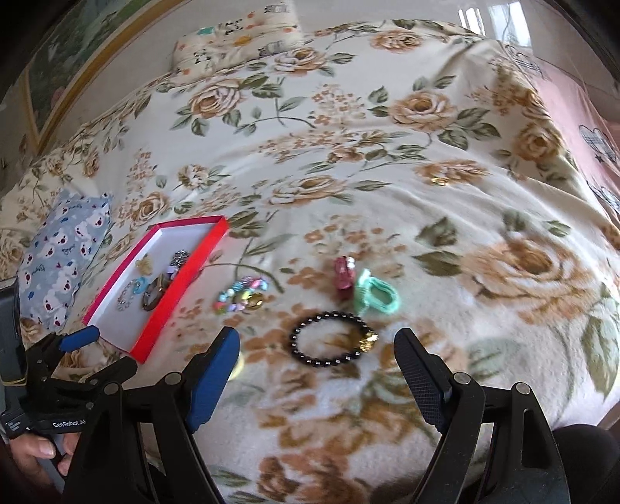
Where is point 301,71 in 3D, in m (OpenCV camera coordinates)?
(-0.036, -0.532, 0.493)

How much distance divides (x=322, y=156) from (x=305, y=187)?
0.156 metres

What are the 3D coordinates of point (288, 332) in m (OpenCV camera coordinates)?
(-0.024, 0.061, 0.211)

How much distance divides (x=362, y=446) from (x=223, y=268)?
28.7cm

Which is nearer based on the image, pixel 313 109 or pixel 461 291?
pixel 461 291

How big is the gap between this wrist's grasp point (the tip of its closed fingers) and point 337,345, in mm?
70

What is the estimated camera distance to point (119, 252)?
523 mm

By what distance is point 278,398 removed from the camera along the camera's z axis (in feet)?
0.534

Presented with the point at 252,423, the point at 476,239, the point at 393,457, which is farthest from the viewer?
the point at 476,239

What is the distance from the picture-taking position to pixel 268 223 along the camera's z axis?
383mm

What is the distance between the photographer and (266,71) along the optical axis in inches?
19.54

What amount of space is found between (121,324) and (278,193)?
37.7 cm

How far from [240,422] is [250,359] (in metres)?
0.059

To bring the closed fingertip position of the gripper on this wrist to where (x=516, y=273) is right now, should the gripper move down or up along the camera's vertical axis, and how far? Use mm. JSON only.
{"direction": "up", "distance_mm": 29}

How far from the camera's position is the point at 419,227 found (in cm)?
27.3

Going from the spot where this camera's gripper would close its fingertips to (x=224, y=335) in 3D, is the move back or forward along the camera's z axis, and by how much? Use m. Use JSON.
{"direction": "back", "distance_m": 0.029}

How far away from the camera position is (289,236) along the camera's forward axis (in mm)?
336

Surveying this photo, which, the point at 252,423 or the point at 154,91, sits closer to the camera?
the point at 252,423

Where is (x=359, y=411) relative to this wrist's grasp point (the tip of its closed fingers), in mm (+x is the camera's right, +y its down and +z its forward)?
(30, 65, 13)

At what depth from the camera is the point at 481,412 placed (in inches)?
1.95

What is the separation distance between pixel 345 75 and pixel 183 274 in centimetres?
62.1

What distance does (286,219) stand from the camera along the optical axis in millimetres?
373

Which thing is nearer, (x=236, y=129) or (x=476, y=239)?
(x=476, y=239)

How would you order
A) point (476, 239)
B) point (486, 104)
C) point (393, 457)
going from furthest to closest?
point (486, 104)
point (476, 239)
point (393, 457)

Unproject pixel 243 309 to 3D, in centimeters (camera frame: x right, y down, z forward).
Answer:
(-7.8, 4.8, 25.0)

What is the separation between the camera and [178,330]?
25.5cm

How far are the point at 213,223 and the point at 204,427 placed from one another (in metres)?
0.362
